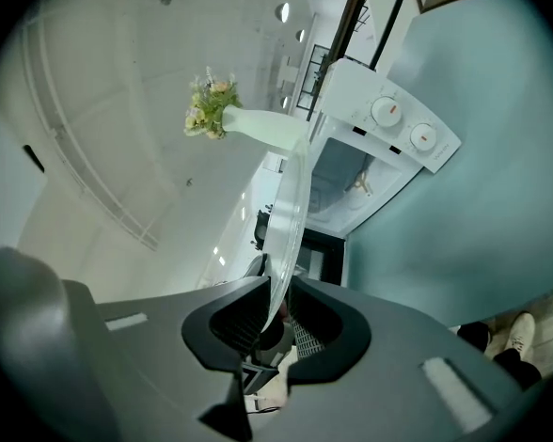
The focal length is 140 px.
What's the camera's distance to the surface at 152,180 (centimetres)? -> 216.2 centimetres.
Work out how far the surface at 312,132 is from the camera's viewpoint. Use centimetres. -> 21.5 centimetres.
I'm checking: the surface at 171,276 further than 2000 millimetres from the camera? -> Yes.
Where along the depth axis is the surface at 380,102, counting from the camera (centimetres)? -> 12.0 centimetres.
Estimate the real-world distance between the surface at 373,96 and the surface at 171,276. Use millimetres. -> 4065 millimetres.
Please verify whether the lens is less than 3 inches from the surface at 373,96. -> No.
